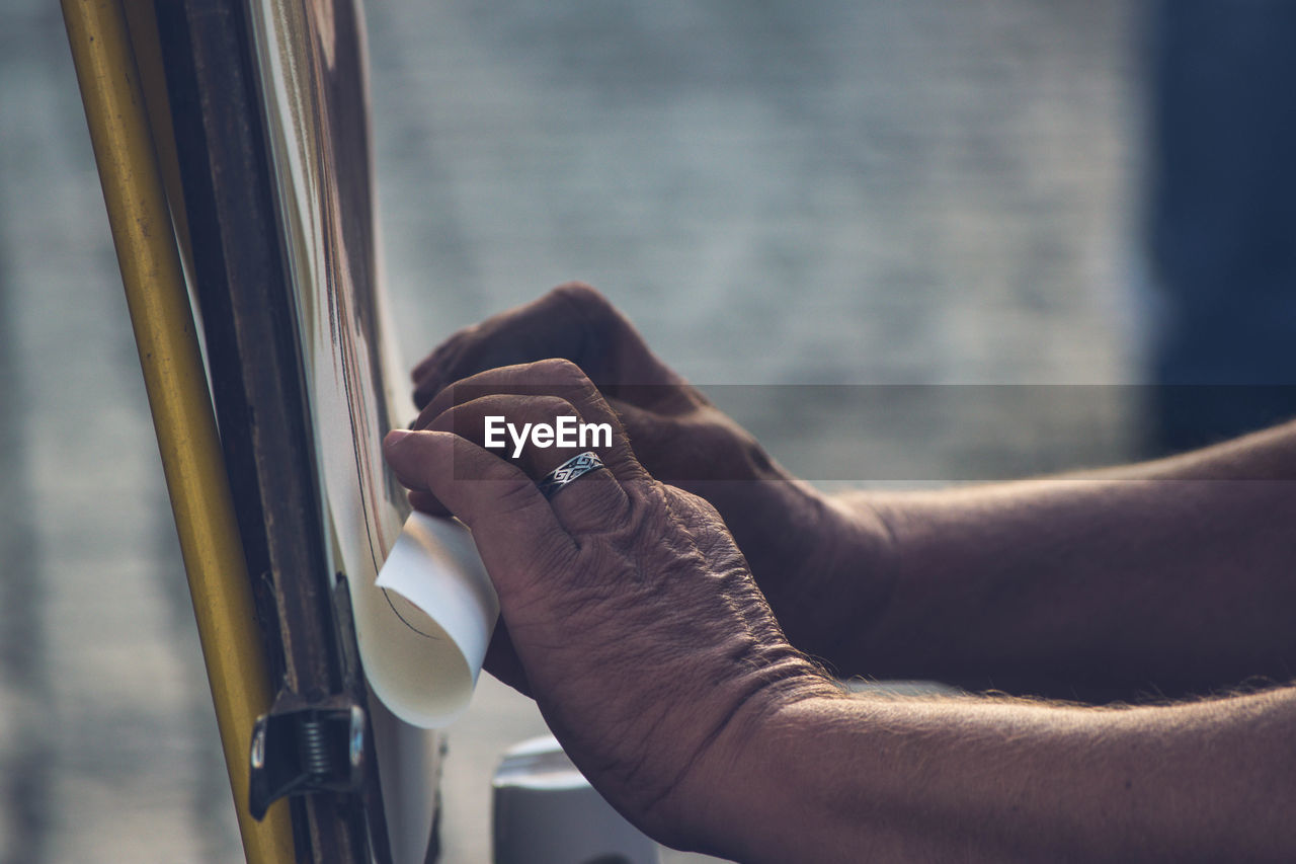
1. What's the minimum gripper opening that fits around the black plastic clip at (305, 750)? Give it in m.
0.030
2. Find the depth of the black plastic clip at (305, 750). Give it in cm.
45.7
